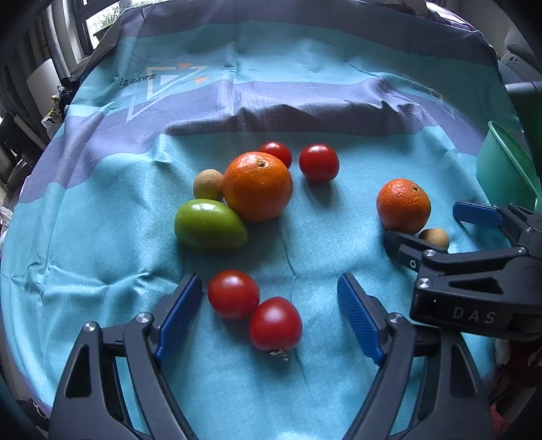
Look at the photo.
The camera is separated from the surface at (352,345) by 98 mm.
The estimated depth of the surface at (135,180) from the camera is 122 mm.
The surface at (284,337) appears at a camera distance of 87 mm.
